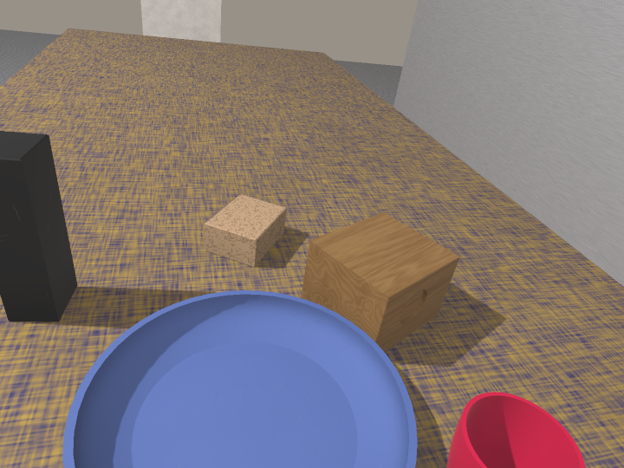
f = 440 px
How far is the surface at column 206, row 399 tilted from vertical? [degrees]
90
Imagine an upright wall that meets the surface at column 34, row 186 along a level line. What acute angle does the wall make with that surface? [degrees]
0
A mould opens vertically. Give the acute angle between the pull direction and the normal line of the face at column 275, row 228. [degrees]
89
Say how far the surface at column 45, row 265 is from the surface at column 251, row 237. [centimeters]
13.9
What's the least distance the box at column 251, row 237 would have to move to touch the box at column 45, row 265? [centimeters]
9.6
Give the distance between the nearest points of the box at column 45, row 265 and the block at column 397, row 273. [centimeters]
15.7
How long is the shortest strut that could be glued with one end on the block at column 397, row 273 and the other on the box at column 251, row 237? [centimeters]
5.2
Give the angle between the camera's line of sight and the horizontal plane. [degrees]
32
